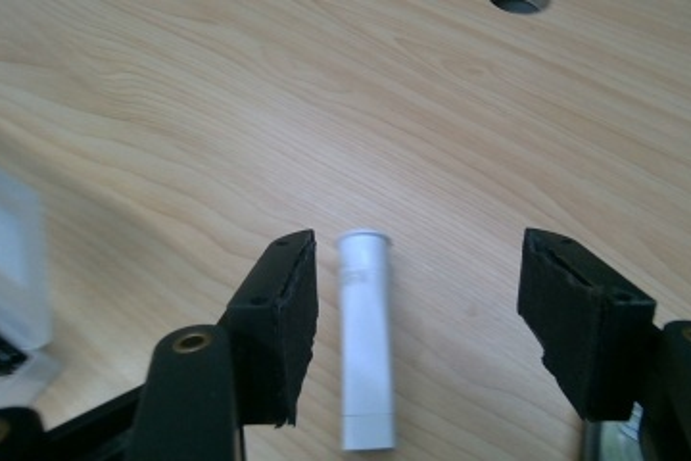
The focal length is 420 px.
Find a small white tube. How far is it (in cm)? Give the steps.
Location: (365, 337)
Edge pixels: (342, 341), (390, 340)
Apparent size = √((390 − 342)² + (341 − 340)²) = 48 px
Physical size ≈ 1.9 cm
Depth = focal length × physical size ÷ apparent size = 420 × 1.9 ÷ 48 = 16.6 cm
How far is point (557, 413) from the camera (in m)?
0.176
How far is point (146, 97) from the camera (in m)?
0.261
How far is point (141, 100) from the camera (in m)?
0.260
